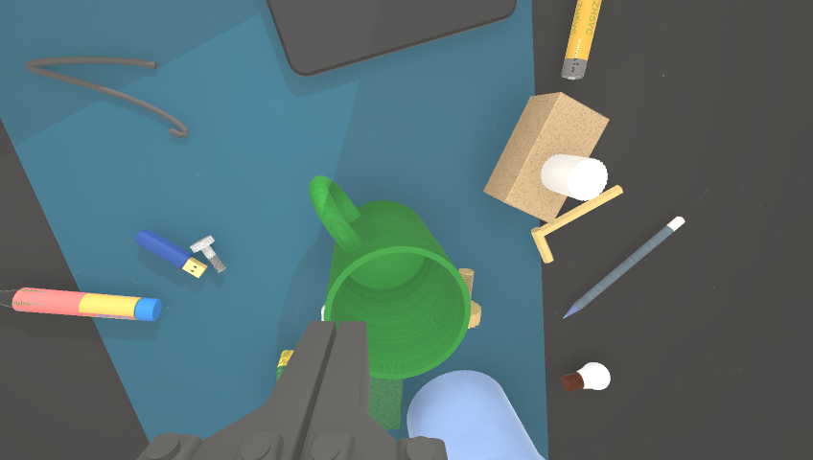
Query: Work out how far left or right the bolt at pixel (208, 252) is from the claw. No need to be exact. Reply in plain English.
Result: 12 centimetres to the left to line up with the bolt at pixel (208, 252).
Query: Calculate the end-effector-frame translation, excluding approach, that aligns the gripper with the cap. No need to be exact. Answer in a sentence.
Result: You'd go 10 centimetres to the right and 1 centimetre up.
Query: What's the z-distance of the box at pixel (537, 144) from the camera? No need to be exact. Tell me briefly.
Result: Approximately 22 centimetres.
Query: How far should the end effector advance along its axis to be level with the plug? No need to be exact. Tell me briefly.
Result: Around 13 centimetres to go.
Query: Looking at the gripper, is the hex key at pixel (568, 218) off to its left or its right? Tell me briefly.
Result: right
